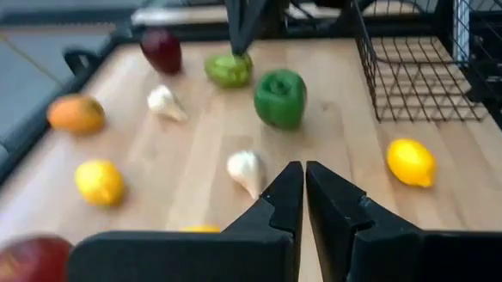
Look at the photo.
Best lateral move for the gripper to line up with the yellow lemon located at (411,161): right.
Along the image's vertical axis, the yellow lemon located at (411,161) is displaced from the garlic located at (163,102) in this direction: down.
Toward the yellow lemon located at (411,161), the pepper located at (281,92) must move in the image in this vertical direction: down.
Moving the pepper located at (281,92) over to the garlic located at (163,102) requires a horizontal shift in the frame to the left.
